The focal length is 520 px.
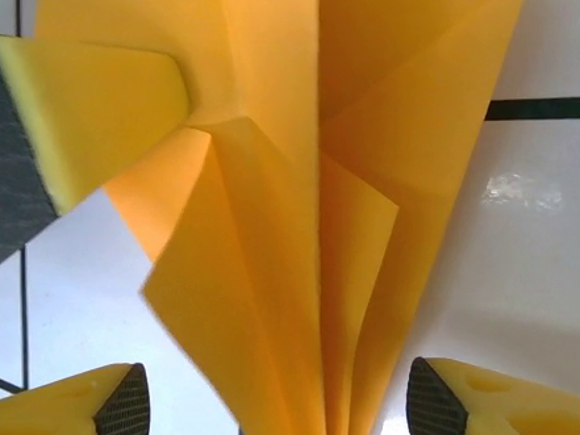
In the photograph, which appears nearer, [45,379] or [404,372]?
[404,372]

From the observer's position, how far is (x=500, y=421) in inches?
2.74

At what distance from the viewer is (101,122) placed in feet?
0.34

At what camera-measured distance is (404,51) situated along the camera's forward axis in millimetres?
104

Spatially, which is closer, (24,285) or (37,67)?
(37,67)

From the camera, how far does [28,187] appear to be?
97mm

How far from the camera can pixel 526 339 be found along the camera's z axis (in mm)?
104

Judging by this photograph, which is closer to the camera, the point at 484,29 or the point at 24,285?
the point at 484,29

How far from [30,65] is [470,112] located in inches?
3.26

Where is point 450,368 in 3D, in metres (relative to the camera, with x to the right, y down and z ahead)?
(0.025, 0.024, 0.085)

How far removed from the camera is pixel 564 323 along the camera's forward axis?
0.10m

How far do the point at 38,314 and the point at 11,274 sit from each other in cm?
2.1

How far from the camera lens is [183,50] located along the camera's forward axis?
0.383 ft

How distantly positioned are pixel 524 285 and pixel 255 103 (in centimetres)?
6.6

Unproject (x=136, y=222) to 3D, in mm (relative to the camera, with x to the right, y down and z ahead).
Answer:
(-41, 1, 135)

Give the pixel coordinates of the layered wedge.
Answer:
[307, 204]

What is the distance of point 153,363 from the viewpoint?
0.514ft

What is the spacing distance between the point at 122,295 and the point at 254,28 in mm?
95
